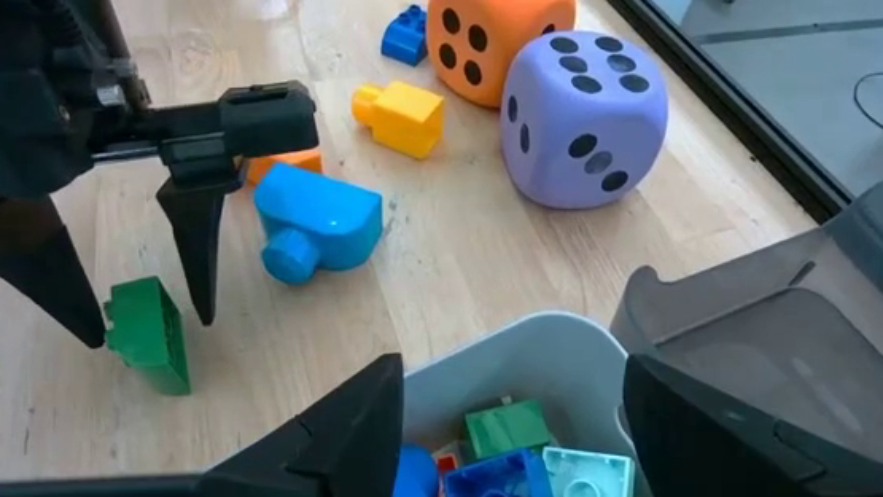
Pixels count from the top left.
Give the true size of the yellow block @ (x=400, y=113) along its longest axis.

6.1 cm.

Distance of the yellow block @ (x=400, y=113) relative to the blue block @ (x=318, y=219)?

9.9 cm.

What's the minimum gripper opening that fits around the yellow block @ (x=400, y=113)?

4.2 cm.

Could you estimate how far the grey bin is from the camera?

19.2 cm.

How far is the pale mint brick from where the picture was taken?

17.4 cm.

